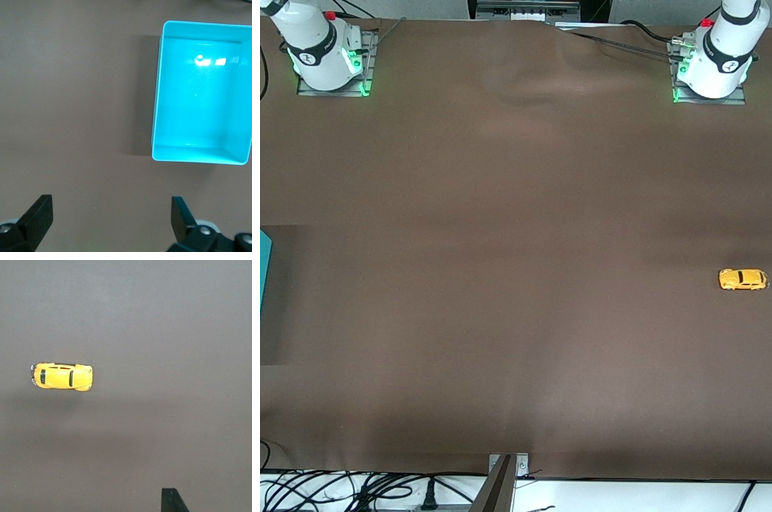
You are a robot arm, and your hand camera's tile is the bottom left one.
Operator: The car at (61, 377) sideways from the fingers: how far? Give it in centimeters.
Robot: left 4.8 cm
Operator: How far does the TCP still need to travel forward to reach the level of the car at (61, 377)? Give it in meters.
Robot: 0.359 m
